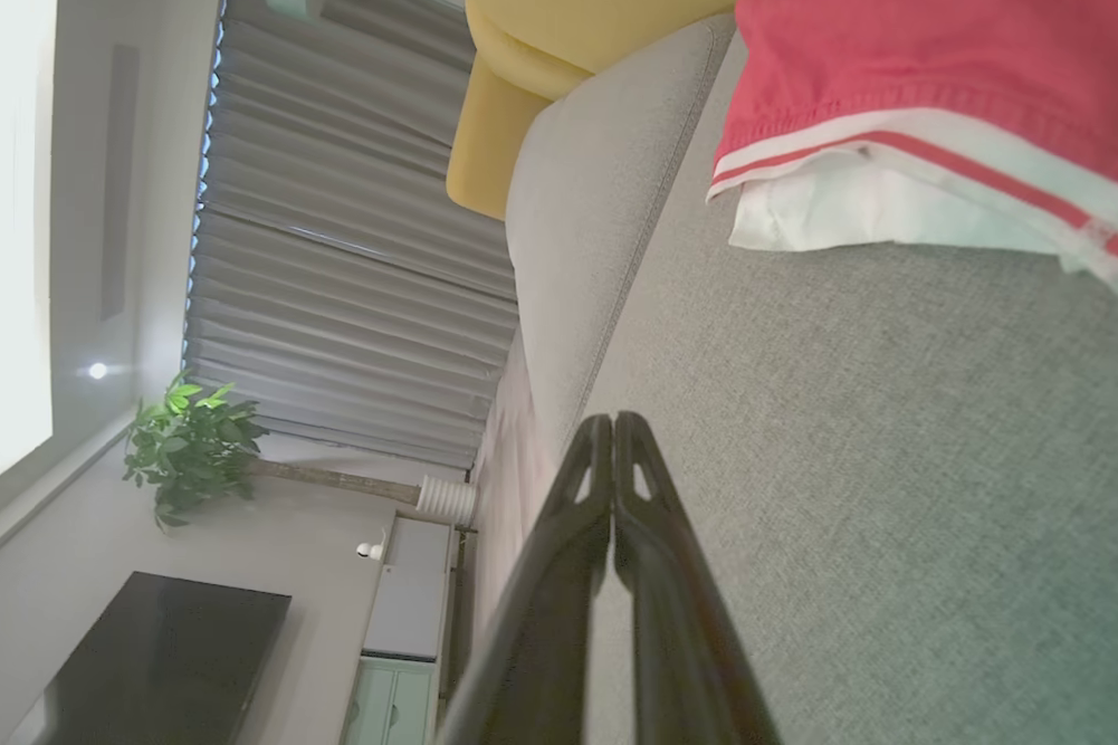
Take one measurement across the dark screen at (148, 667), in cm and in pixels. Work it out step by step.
Actual span: about 73.4 cm
Opposite edges: (70, 655), (257, 685)
Span in pixels = sqrt((257 - 70)^2 + (685 - 655)^2) = 189 px
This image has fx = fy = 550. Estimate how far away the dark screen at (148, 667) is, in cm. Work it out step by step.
Distance = focal length * actual span / span in pixels = 550 * 73.4 / 189 = 213.6 cm
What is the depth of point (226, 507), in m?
3.094
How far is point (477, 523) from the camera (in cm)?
326.3
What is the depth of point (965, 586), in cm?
12.5
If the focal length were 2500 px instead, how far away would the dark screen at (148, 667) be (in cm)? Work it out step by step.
Distance = focal length * actual span / span in pixels = 2500 * 73.4 / 189 = 970.9 cm
